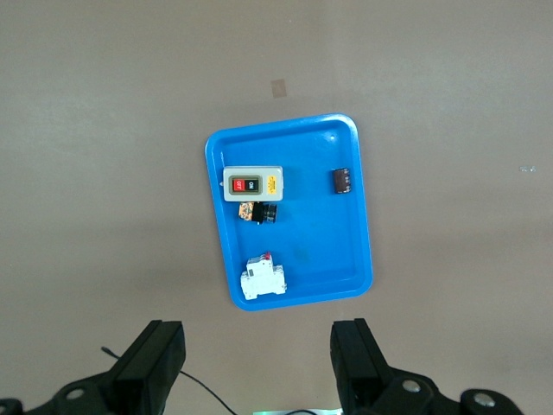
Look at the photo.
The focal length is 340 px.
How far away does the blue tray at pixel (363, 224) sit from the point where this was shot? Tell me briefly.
The blue tray at pixel (363, 224) has a depth from the camera of 59.7 cm.
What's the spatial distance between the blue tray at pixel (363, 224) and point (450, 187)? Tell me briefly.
Between the blue tray at pixel (363, 224) and point (450, 187), the distance is 18.2 cm.
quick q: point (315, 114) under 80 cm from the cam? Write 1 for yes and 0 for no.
1
